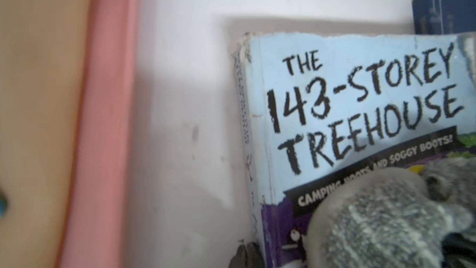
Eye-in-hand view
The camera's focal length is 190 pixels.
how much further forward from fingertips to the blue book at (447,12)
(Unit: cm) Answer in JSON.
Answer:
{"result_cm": 8.8}
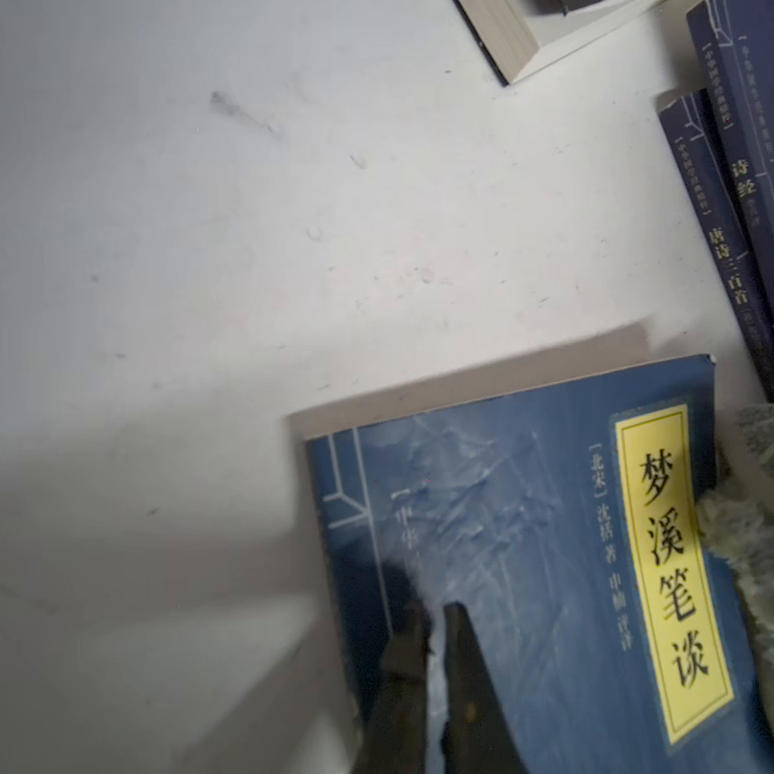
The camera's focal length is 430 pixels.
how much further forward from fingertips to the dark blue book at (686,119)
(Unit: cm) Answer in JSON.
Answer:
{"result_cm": 14.0}
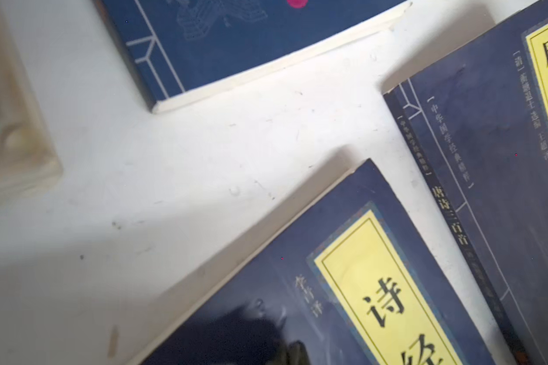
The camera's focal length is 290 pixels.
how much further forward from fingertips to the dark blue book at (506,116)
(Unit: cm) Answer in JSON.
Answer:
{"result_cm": 9.8}
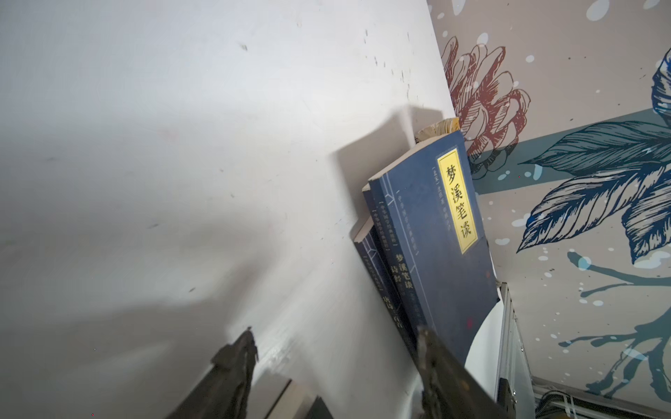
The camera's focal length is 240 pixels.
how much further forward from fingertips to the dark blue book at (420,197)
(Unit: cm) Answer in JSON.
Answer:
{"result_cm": 10.8}
